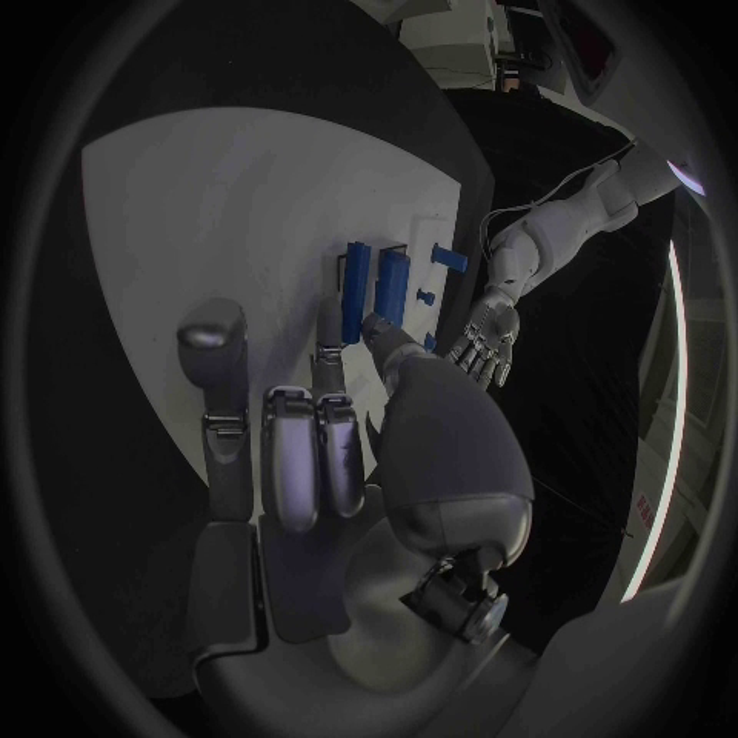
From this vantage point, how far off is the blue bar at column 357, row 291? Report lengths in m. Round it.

0.13 m or so.

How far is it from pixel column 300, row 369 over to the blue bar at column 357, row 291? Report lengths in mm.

The distance is about 61 mm.

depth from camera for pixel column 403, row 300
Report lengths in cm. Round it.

Close to 16 cm.

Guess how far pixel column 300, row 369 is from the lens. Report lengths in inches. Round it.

6 in, roughly.

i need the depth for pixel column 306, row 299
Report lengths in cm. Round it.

Somewhere near 13 cm.

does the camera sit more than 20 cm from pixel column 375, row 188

nope

